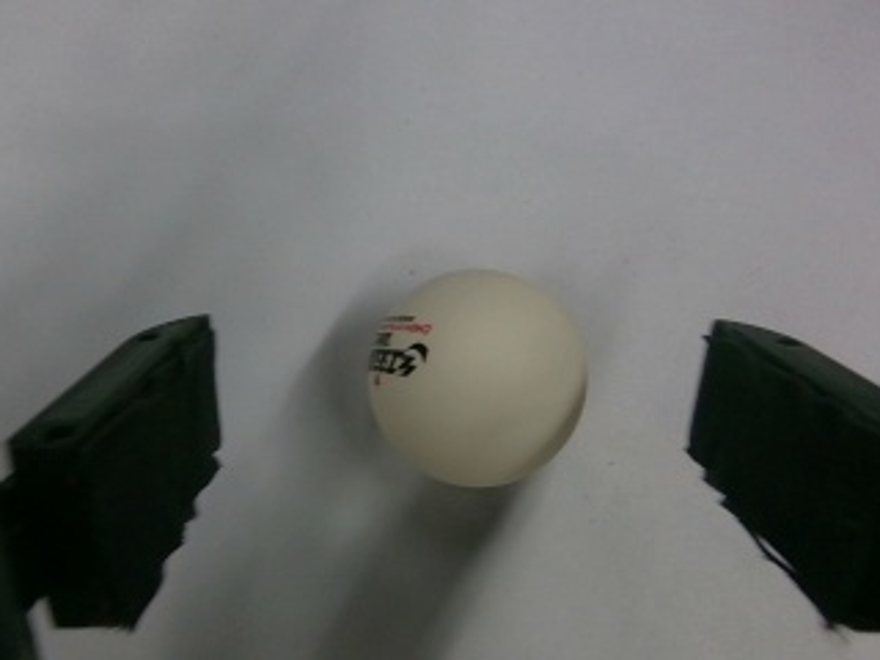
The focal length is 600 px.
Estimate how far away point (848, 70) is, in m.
0.16
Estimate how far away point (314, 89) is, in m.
0.14
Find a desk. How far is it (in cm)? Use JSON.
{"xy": [97, 166], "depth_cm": 13.0}
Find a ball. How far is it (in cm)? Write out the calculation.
Location: (479, 375)
Edge pixels: (369, 378), (587, 378)
Span in the image = 587 - 369 = 218 px
Actual span ~ 3.8 cm
Depth = focal length * actual span / span in the image = 600 * 3.8 / 218 = 10.5 cm
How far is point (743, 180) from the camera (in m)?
0.15
